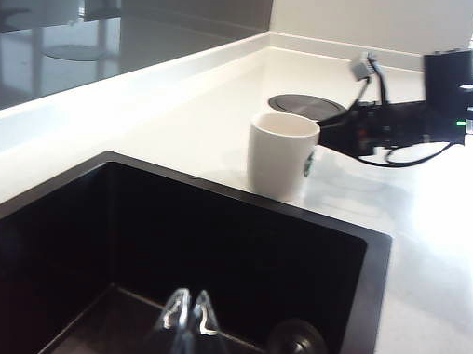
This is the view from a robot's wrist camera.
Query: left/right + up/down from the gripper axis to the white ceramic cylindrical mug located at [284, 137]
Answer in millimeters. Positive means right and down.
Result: 66, 157
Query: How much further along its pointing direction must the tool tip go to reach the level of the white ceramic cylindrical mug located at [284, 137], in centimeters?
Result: 37.2
